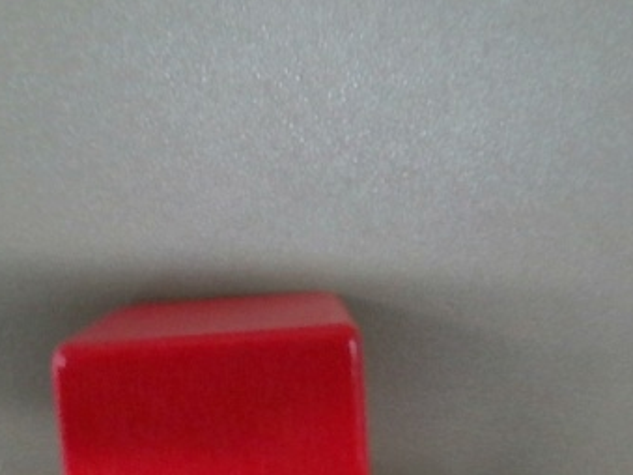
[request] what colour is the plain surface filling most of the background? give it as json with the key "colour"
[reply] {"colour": "grey"}
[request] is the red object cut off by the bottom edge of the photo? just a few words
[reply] yes, it's cut off
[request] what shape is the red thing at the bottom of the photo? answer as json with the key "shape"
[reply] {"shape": "boxy block with rounded edges"}
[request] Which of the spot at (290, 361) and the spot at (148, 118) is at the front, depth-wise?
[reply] the spot at (290, 361)
